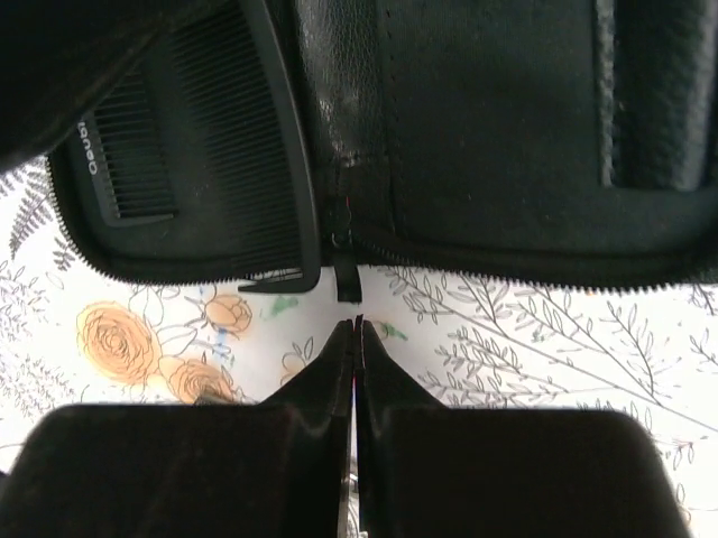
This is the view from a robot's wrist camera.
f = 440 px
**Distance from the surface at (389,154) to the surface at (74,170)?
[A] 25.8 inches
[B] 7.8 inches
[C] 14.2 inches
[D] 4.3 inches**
D

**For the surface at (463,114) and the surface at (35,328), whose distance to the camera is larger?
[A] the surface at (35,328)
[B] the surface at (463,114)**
A

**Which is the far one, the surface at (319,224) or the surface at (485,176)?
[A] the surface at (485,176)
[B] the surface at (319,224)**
B

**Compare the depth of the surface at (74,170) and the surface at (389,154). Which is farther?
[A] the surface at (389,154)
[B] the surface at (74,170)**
B

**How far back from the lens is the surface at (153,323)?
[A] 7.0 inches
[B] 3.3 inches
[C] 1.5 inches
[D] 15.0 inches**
A

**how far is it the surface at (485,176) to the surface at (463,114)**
0.7 inches.

